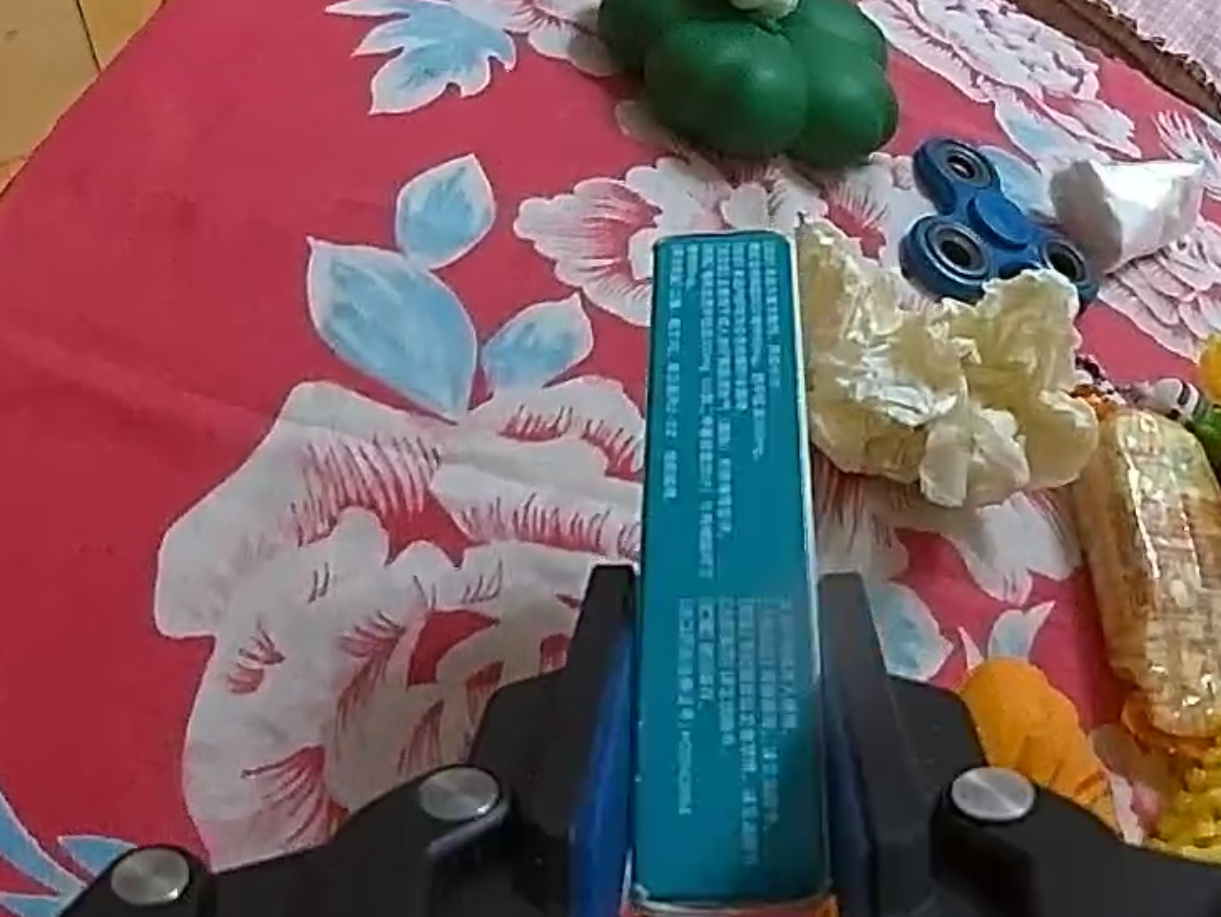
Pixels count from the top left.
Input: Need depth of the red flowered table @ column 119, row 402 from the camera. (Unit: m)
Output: 0.170 m
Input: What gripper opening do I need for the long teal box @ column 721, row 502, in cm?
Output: 1.9 cm
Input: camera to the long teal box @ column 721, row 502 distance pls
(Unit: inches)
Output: 4.5 in
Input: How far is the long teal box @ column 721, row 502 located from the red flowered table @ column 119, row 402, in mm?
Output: 129 mm
